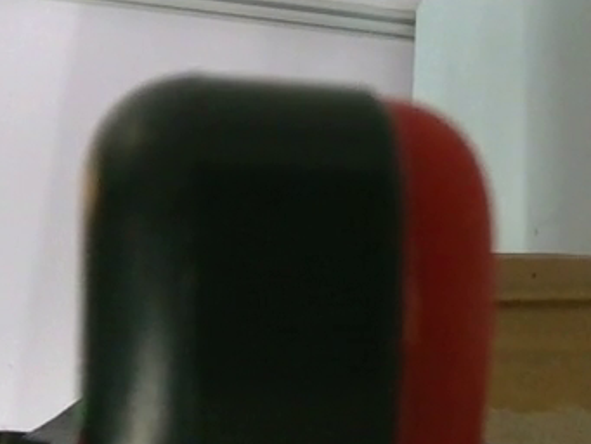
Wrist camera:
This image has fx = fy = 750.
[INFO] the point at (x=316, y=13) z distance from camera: 100.1 cm
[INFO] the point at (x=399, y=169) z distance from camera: 4.9 cm
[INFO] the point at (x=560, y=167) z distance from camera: 49.0 cm
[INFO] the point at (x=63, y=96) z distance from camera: 95.3 cm
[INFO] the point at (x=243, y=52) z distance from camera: 99.9 cm
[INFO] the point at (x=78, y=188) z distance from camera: 92.6 cm
